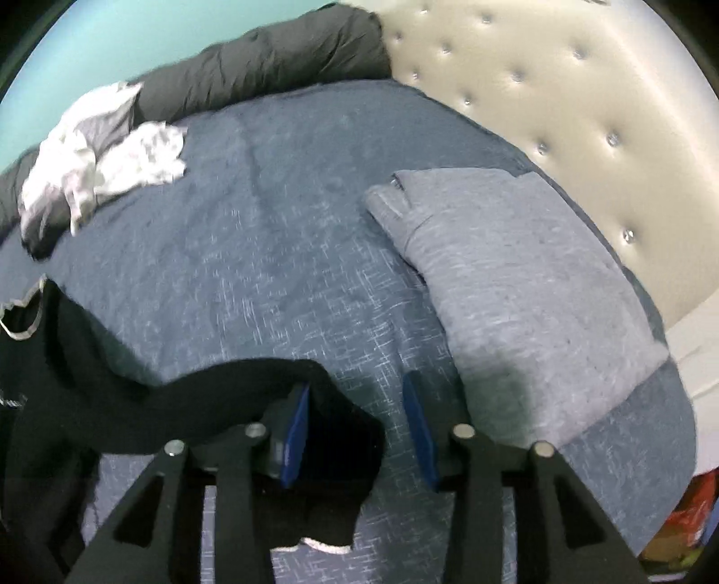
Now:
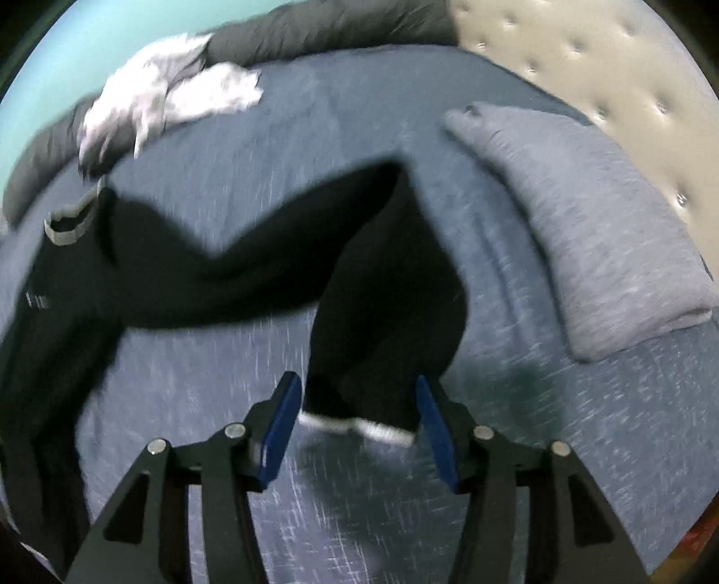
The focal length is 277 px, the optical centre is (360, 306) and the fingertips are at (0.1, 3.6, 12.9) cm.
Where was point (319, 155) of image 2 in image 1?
[239, 260]
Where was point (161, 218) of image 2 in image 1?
[102, 332]
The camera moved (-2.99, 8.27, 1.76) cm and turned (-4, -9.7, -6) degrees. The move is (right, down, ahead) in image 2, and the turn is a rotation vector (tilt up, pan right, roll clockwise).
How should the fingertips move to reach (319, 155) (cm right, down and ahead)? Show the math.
Match in image 1: (239, 260)
Lens distortion: too large to triangulate
Estimated depth ≈ 26.0 cm
Right of the camera ≈ -4.3 cm
Down from the camera ≈ -16.0 cm
Offset = (right, down, depth) - fingertips = (-4.3, -16.0, 26.0) - (0.1, 3.6, 12.9) = (-4.4, -19.6, 13.1) cm
Is that point where the fingertips would close? no
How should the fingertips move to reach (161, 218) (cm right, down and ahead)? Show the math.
Match in image 1: (102, 332)
Lens distortion: too large to triangulate
Estimated depth ≈ 21.3 cm
Right of the camera ≈ -19.8 cm
Down from the camera ≈ -8.8 cm
Offset = (right, down, depth) - fingertips = (-19.8, -8.8, 21.3) - (0.1, 3.6, 12.9) = (-19.9, -12.4, 8.4) cm
Is that point where the fingertips would close? no
